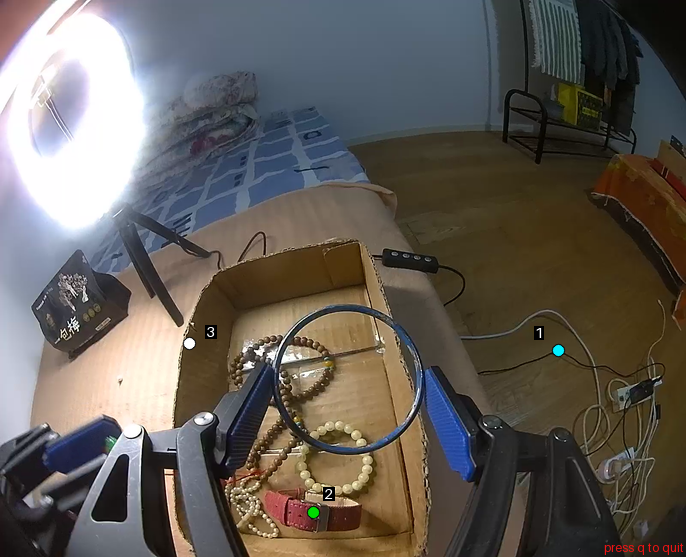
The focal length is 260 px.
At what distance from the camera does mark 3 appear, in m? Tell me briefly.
Roughly 0.207 metres.
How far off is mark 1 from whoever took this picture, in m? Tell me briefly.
About 0.483 metres.
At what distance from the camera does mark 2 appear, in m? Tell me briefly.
Estimated at 0.112 metres.
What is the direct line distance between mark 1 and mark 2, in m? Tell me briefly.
0.654 metres
